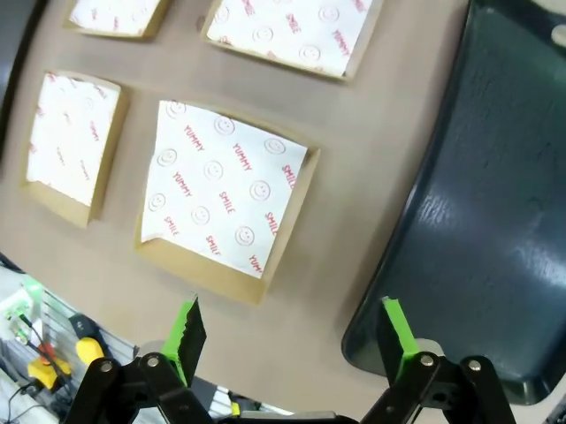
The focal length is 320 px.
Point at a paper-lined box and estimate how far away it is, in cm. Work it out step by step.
Pixel: (231, 176)
Endpoints: (148, 177), (293, 225)
Span in the image = sqrt((293 - 148)**2 + (225 - 177)**2) = 153 px
Real span ~ 13.3 cm
Distance from the camera = focal length * real span / span in the image = 320 * 13.3 / 153 = 27.8 cm
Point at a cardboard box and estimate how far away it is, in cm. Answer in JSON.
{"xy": [75, 109], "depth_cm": 28.6}
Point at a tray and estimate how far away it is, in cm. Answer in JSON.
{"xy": [472, 262], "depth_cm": 25.3}
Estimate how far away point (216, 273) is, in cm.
28.5
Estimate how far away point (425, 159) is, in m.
0.224
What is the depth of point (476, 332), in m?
0.264
